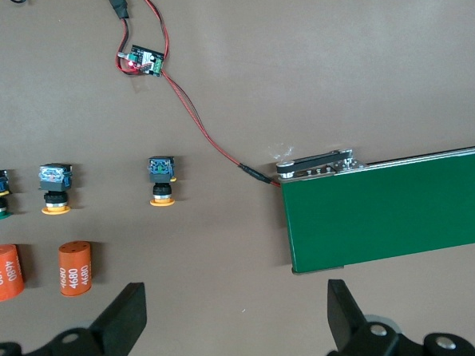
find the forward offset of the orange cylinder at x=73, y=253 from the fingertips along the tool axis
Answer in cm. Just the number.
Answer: 32
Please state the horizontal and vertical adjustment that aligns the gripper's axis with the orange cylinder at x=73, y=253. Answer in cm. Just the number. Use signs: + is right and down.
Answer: [-29, 10]
